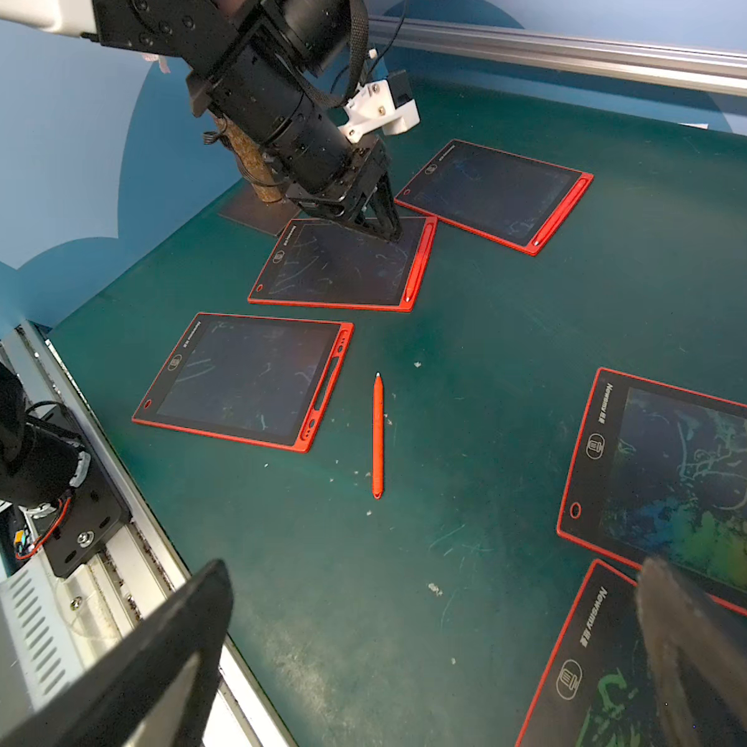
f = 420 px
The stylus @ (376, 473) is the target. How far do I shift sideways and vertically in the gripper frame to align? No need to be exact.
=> You'd move 5 cm left and 17 cm down.
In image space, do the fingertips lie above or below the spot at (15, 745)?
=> The fingertips appear above the spot at (15, 745) in the photo.
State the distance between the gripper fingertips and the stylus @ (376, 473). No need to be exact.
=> I estimate 29 cm.
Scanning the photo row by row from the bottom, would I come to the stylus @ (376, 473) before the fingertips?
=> No.
